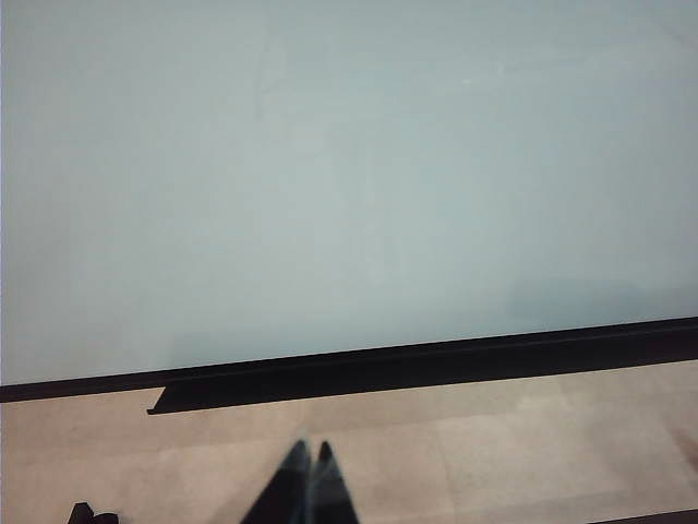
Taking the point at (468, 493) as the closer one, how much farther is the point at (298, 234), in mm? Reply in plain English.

83 mm, approximately.

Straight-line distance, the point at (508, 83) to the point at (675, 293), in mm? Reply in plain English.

It comes to 289 mm.

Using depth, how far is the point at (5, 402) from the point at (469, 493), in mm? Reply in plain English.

~493 mm

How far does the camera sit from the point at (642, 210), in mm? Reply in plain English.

460 mm, roughly.

